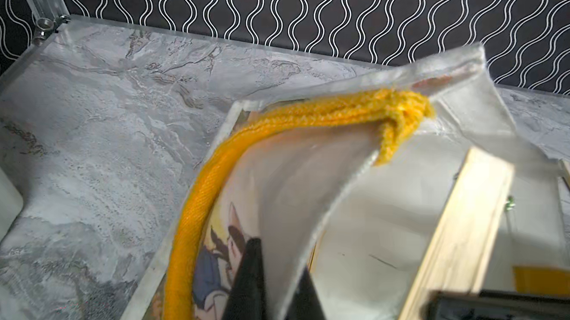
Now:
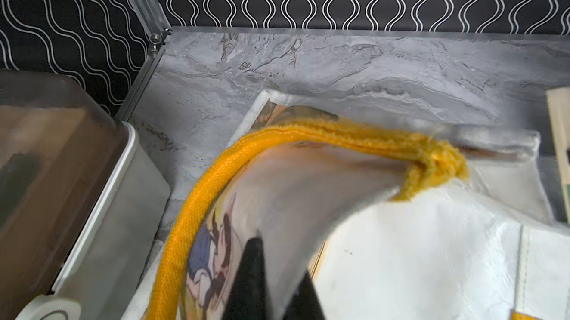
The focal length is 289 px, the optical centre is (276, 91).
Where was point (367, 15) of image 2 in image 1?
[289, 34]
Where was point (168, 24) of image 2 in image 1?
[66, 11]
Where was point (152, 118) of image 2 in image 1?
[18, 114]
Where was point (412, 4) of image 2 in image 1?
[330, 30]
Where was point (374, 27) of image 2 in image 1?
[295, 47]
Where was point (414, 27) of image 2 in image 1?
[331, 52]
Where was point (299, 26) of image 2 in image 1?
[221, 36]
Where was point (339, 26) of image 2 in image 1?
[262, 41]
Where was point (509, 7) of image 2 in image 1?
[408, 45]
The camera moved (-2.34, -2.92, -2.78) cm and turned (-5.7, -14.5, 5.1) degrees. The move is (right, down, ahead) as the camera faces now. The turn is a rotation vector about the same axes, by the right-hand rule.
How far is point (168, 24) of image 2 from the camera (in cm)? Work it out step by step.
Match in image 1: (66, 11)
Lens distortion: small, but non-square pixels can throw off triangulation
Depth ≈ 62.9 cm
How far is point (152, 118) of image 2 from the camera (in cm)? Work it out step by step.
Match in image 1: (18, 114)
Lens distortion: small
With the camera's turn undone = (18, 114) rotated by (5.7, 14.5, -5.1) degrees = (129, 100)
Disparity in x = 129 - 152 = -23 px
Pixels from centre = 129 - 276 = -147 px
Depth = (focal length * move right - pixels from centre * move ahead) / disparity = (289 * (-2.34) - (-147) * (-2.78)) / (-23) = (-676.26 - 408.66) / (-23) = -1084.92 / (-23) = 47.2 cm
